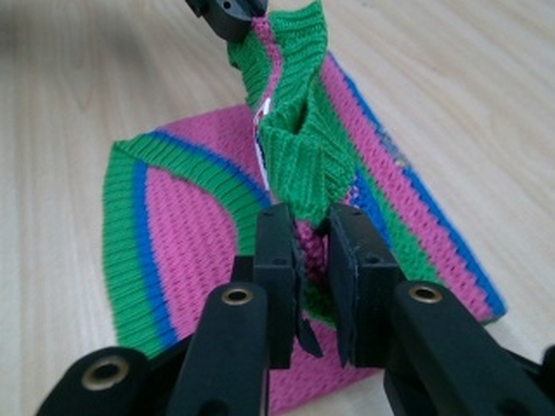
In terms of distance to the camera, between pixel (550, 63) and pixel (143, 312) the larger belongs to pixel (550, 63).
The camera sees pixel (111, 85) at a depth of 25.5 cm.
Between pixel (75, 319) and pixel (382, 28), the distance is 28.1 cm.
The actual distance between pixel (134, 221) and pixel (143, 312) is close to 5.0 cm.
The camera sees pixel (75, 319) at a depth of 16.3 cm.
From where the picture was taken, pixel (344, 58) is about 26.7 cm away.
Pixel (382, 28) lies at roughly 28.9 cm from the camera.
